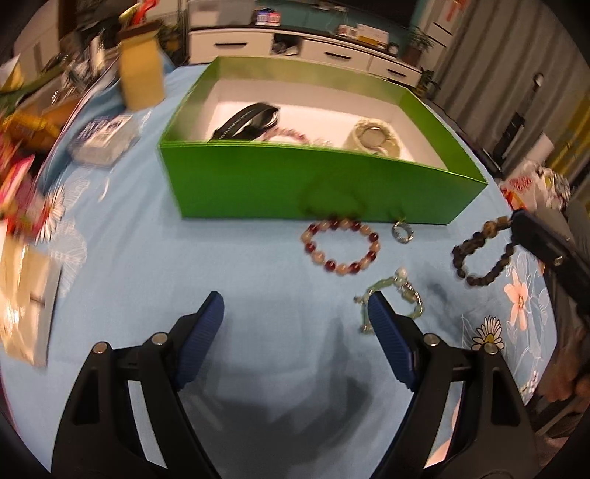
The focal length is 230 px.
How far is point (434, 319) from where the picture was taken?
155mm

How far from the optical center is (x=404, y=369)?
0.215ft

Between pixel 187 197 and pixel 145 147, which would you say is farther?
pixel 145 147

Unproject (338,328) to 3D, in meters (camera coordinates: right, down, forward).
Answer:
(0.029, 0.064, 0.142)

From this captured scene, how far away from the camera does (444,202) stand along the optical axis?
0.177 metres

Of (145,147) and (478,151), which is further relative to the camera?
(478,151)

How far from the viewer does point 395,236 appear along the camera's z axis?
19.2 centimetres

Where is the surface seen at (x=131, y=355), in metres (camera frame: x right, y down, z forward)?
(-0.063, 0.047, 0.061)

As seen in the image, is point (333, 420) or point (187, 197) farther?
point (187, 197)

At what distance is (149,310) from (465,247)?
21.6cm

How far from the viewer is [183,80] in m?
0.303

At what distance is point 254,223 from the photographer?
0.570 ft

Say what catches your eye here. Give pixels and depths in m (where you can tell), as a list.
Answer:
- red-and-cream bead bracelet (372, 245)
- small ring (402, 233)
- yellow jar (142, 74): 0.200 m
- small packet (101, 142)
- green chain bracelet (407, 289)
- green box (313, 188): 0.150 m

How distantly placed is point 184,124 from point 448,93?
2.862 m

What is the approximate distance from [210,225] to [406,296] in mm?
164

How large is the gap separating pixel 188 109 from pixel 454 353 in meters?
0.223

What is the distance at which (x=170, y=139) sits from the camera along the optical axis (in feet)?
0.392

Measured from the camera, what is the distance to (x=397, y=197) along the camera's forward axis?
16.7 centimetres
